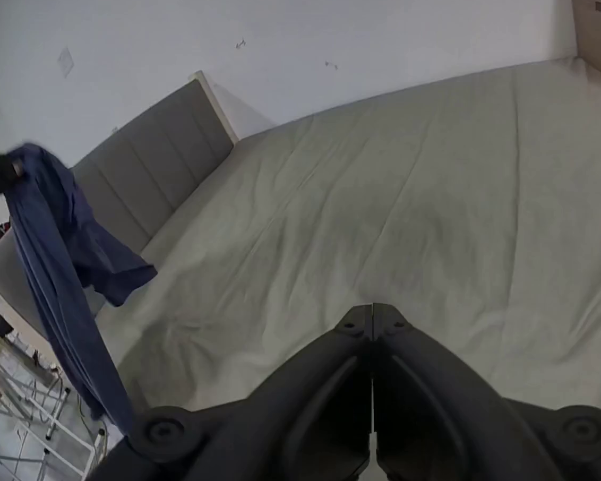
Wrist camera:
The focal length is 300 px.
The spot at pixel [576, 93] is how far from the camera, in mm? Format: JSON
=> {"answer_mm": 465}
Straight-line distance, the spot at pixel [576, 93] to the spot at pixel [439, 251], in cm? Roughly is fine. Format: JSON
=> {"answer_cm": 61}
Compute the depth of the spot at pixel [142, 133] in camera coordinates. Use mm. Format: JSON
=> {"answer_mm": 971}
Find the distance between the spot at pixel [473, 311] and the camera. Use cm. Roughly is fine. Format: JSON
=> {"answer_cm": 32}
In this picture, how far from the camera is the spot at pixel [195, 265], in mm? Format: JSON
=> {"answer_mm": 714}
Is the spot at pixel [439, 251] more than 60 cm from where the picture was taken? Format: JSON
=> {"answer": false}
